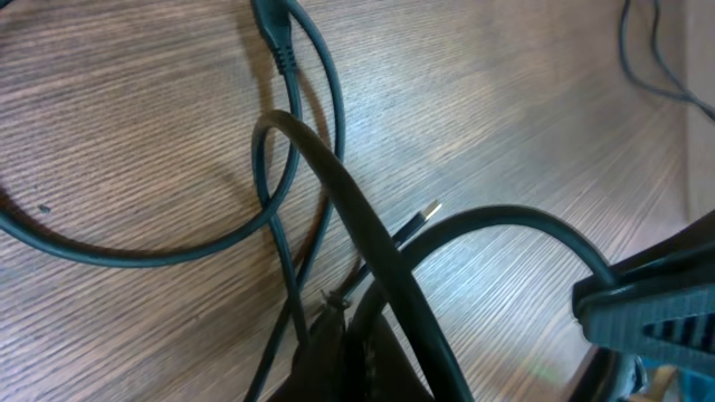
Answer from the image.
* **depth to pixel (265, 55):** 0.174 m.
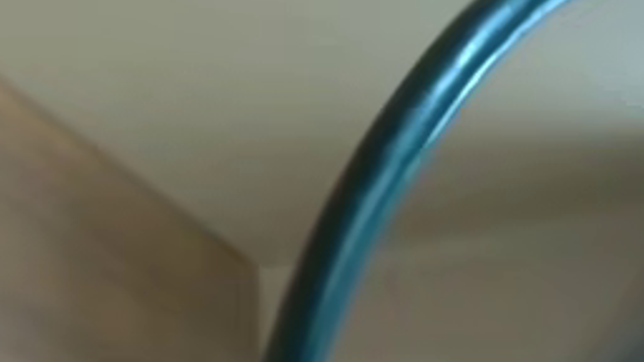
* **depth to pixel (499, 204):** 1.017 m.
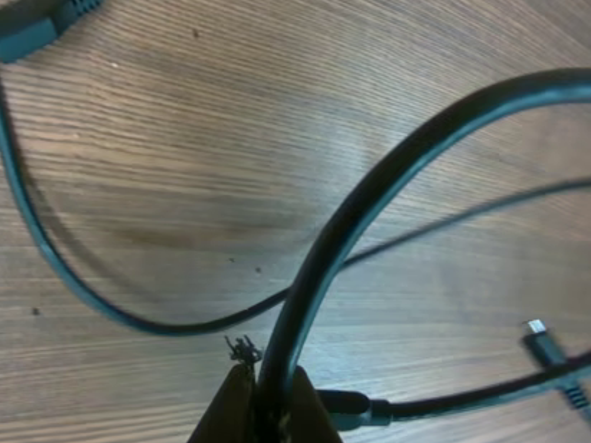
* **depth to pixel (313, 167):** 0.258 m.
